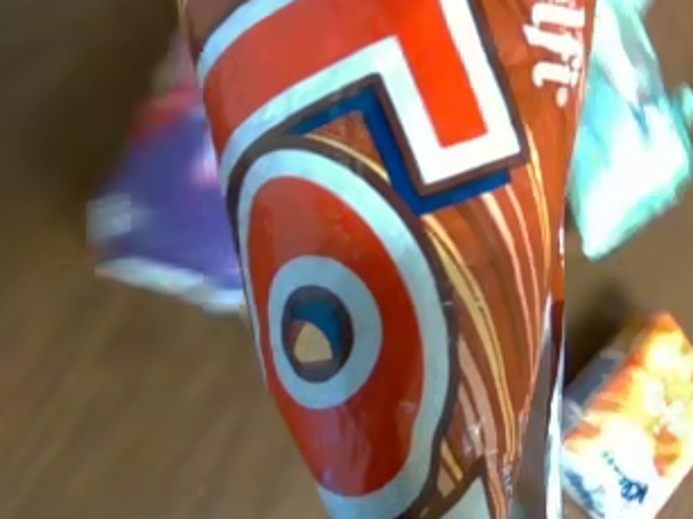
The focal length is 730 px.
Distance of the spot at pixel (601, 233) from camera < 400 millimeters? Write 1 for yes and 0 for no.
1

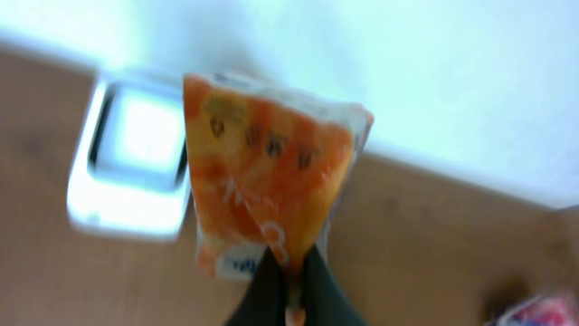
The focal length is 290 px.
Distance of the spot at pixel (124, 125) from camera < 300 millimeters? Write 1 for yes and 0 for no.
1

